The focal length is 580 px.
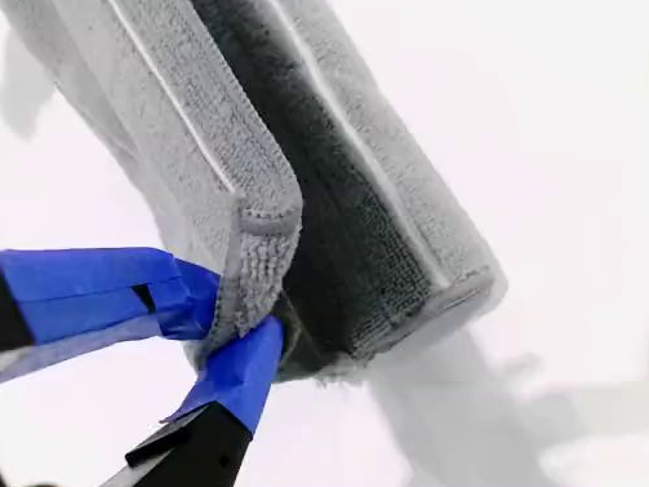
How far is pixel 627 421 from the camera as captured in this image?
0.591 ft

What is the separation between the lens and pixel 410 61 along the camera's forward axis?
19.4cm

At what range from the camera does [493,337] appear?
19.8 centimetres

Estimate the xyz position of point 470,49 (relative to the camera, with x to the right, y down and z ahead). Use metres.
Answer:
(0.045, -0.060, 0.183)

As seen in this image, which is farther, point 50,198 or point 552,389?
point 50,198

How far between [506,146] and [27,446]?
0.934 feet

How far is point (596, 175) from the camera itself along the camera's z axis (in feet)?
0.561

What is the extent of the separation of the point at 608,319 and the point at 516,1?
9.8 cm

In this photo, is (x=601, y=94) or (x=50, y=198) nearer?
(x=601, y=94)

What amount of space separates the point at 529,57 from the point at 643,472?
0.131 m

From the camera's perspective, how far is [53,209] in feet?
0.972

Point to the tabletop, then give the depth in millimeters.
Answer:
[570,102], 171 millimeters

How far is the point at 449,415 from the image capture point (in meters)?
0.212

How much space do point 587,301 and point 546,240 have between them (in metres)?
0.022

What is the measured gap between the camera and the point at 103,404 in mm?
280

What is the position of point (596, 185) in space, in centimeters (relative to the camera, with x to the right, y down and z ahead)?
(7.9, -1.7, 17.2)

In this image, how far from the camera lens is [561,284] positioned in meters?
0.183

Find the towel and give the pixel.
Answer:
(338,180)
